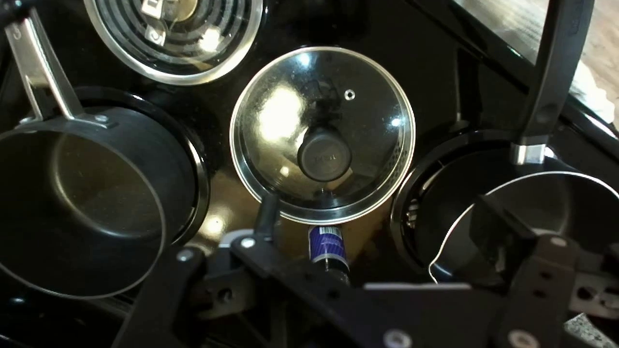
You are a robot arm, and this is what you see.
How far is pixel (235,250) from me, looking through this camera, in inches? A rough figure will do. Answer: 4 in
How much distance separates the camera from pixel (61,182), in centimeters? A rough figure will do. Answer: 42 cm
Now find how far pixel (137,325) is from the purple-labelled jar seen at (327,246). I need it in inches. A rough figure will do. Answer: 13 in
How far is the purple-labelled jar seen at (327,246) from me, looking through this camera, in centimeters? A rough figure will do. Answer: 40 cm
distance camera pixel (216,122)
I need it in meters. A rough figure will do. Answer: 0.42 m
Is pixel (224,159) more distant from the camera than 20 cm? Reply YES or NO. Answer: YES
